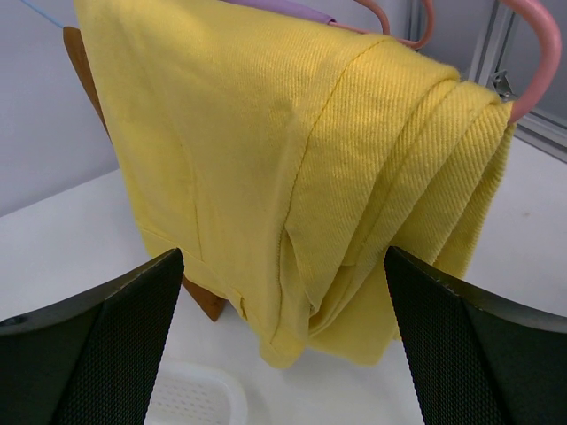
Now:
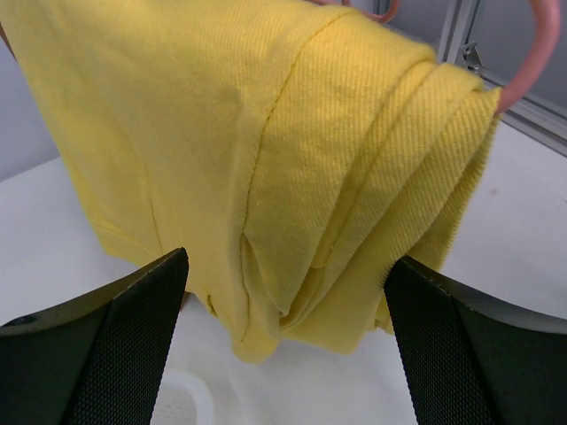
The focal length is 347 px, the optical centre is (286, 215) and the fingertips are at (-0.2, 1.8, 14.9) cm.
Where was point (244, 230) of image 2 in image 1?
[286, 224]
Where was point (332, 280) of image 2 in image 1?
[362, 278]
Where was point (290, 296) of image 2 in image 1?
[322, 289]
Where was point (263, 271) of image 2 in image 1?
[299, 263]
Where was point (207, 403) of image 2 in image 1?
[242, 405]
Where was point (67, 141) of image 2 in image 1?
[128, 150]
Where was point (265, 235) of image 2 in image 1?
[304, 228]
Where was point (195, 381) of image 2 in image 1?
[231, 381]
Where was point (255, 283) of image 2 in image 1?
[290, 279]
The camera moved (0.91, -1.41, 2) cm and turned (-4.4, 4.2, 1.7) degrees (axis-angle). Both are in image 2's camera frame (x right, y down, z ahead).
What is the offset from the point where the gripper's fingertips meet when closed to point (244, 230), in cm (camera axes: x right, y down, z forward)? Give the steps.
Same point in image 1: (286, 224)
Lens distortion: small
Without the rotation = (286, 224) rotated by (4.4, -4.2, -1.7) degrees = (260, 198)
Shift in y = 198 - 230 = -32 px
Pixels from centre = 198 - 215 = -17 px
Depth = (focal length · move down - pixels from centre · move ahead) / shift = (347 · (-1.41) - (-17) · 2) / (-32) = (-489.27 - (-34)) / (-32) = -455.27 / (-32) = 14.2 cm
Right of the camera = (x - centre x) · depth / focal length = (244 - 286) · 14.2 / 347 = -1.7 cm
Down from the camera = (y - centre y) · depth / focal length = (230 - 215) · 14.2 / 347 = 0.6 cm
Offset = (right, down, depth) - fingertips = (-1.7, 0.6, 14.2) - (-0.2, 1.8, 14.9) = (-1.5, -1.2, -0.7) cm
Between the fingers? maybe
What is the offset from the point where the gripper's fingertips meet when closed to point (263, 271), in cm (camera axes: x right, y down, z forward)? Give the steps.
Same point in image 1: (299, 263)
Lens distortion: small
Without the rotation = (299, 263) rotated by (4.4, -4.2, -1.7) degrees = (275, 236)
Shift in y = 236 - 271 = -35 px
Pixels from centre = 236 - 215 = 21 px
Depth = (focal length · move down - pixels from centre · move ahead) / shift = (347 · (-1.41) - 21 · 2) / (-35) = (-489.27 - 42) / (-35) = -531.27 / (-35) = 15.2 cm
Right of the camera = (x - centre x) · depth / focal length = (263 - 286) · 15.2 / 347 = -1.0 cm
Down from the camera = (y - centre y) · depth / focal length = (271 - 215) · 15.2 / 347 = 2.5 cm
Offset = (right, down, depth) - fingertips = (-1.0, 2.5, 15.2) - (-0.2, 1.8, 14.9) = (-0.8, 0.7, 0.3) cm
Between the fingers? yes
